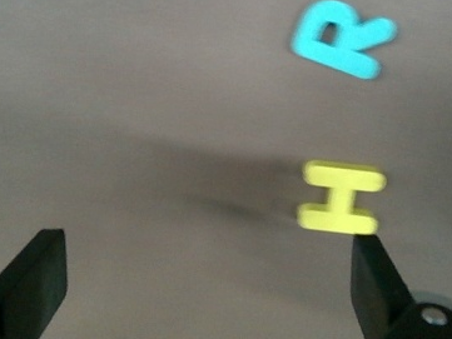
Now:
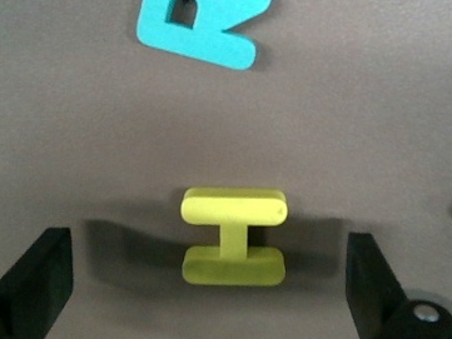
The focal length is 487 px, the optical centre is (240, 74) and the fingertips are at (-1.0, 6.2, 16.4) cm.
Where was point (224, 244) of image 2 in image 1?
[333, 202]
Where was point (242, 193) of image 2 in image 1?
[352, 166]
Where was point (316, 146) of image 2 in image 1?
[408, 137]
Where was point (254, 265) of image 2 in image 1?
[354, 219]
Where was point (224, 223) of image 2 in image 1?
[335, 186]
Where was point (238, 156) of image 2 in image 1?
[350, 138]
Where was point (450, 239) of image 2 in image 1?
out of view
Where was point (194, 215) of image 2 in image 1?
[314, 179]
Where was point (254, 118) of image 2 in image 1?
[367, 113]
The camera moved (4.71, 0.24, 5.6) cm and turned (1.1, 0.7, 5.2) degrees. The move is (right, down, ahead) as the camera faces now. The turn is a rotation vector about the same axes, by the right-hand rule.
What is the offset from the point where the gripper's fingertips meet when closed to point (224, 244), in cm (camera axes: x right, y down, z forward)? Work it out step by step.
Match in image 1: (333, 202)
Lens distortion: small
With the camera's turn undone = (333, 202) rotated by (-1.1, -0.7, -5.2) degrees = (339, 203)
Parallax in x = 339 - 224 = 115 px
Pixels from centre = 339 - 240 = 99 px
Depth = (focal length × move right - pixels from centre × move ahead) / parallax = (487 × 4.71 - 99 × 5.6) / 115 = (2293.77 - 554.4) / 115 = 1739.37 / 115 = 15.1 cm
Right of the camera = (x - centre x) × depth / focal length = (224 - 240) × 15.1 / 487 = -0.5 cm
Down from the camera = (y - centre y) × depth / focal length = (244 - 74) × 15.1 / 487 = 5.3 cm
Offset = (right, down, depth) - fingertips = (-0.5, 5.3, 15.1) - (-1.0, 6.2, 16.4) = (0.5, -0.9, -1.3) cm
Would the fingertips close on that exact spot? maybe
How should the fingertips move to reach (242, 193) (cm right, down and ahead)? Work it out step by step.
Match in image 1: (352, 166)
Lens distortion: small
With the camera's turn undone = (352, 166) rotated by (-1.1, -0.7, -5.2) degrees = (354, 165)
Parallax in x = 354 - 242 = 112 px
Pixels from centre = 354 - 240 = 114 px
Depth = (focal length × move right - pixels from centre × move ahead) / parallax = (487 × 4.71 - 114 × 5.6) / 112 = (2293.77 - 638.4) / 112 = 1655.37 / 112 = 14.8 cm
Right of the camera = (x - centre x) × depth / focal length = (242 - 240) × 14.8 / 487 = 0.1 cm
Down from the camera = (y - centre y) × depth / focal length = (193 - 74) × 14.8 / 487 = 3.6 cm
Offset = (right, down, depth) - fingertips = (0.1, 3.6, 14.8) - (-1.0, 6.2, 16.4) = (1.1, -2.6, -1.6) cm
Would the fingertips close on that exact spot? no
